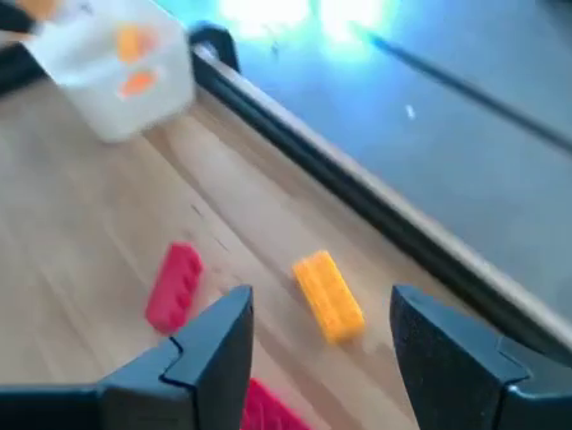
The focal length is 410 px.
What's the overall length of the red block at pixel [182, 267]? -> 6.8 cm
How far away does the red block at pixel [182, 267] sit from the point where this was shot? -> 32.1 cm
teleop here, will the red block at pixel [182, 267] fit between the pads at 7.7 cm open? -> Yes
